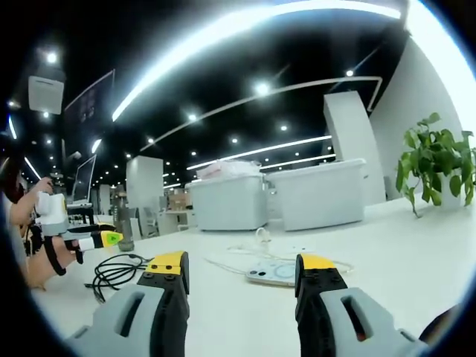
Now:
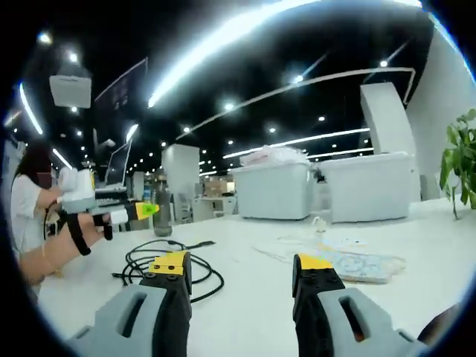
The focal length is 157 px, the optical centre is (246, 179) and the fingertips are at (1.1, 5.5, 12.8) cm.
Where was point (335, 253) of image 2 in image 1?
[278, 261]
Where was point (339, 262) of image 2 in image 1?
[277, 268]
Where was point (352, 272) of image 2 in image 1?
[287, 278]
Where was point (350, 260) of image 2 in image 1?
[287, 267]
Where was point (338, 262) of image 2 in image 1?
[276, 268]
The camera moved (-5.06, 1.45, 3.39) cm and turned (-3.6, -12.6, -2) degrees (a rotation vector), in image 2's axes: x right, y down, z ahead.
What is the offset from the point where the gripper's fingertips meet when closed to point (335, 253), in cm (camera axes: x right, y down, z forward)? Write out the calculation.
Match in image 1: (278, 261)
Lens distortion: too large to triangulate
Estimated depth ≈ 24.7 cm
Right of the camera ≈ 17.4 cm
Down from the camera ≈ 14.7 cm
Offset = (right, down, depth) - fingertips = (17.4, 14.7, 24.7) - (1.1, 5.5, 12.8) = (16.3, 9.2, 11.9) cm
Is that point where the fingertips would close? no
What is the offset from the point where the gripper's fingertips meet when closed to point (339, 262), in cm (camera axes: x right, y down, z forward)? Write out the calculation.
Match in image 1: (277, 268)
Lens distortion: too large to triangulate
Estimated depth ≈ 21.0 cm
Right of the camera ≈ 16.2 cm
Down from the camera ≈ 14.5 cm
Offset = (right, down, depth) - fingertips = (16.2, 14.5, 21.0) - (1.1, 5.5, 12.8) = (15.1, 9.0, 8.2) cm
Is that point where the fingertips would close? no
